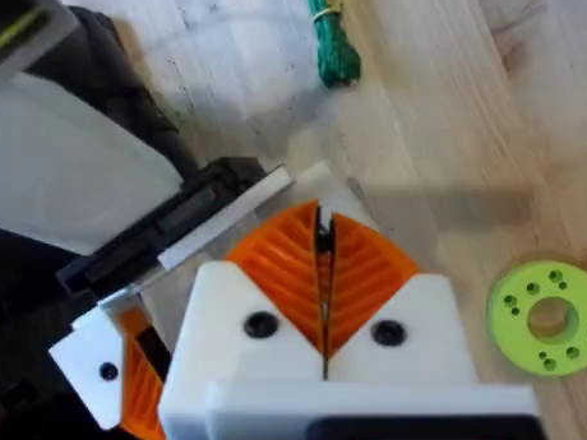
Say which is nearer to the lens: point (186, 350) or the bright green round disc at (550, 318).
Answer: point (186, 350)
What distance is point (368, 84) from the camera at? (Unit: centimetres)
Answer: 38.0
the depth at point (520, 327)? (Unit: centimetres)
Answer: 35.4
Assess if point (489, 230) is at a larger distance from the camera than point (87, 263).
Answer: yep
